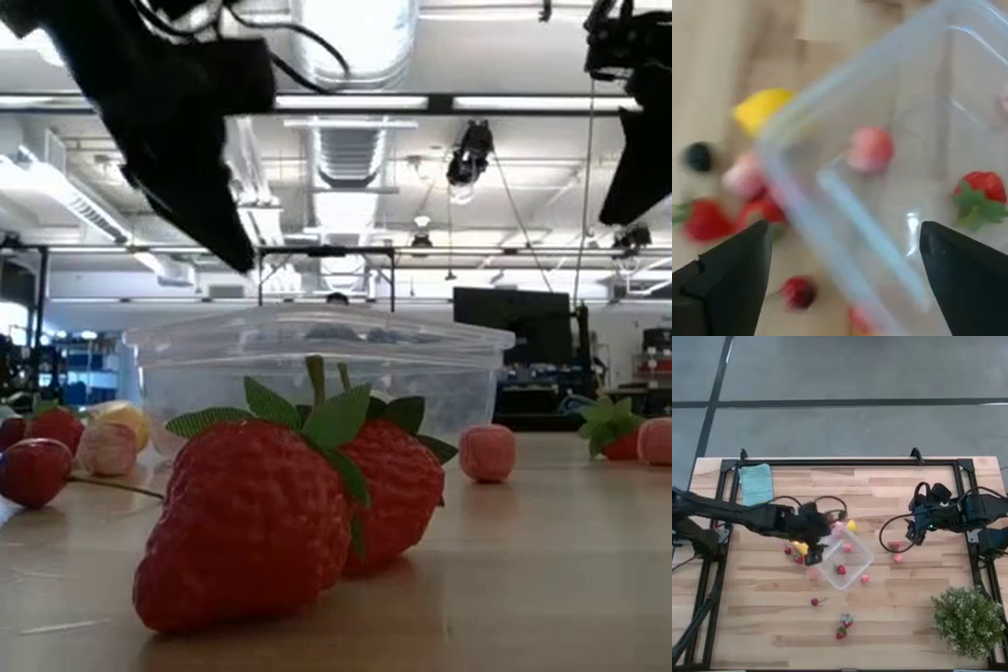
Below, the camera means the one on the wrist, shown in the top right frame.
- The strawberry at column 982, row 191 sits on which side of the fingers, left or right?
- Pretty sure it's right.
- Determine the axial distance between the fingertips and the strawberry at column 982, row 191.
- Around 0.091 m forward.
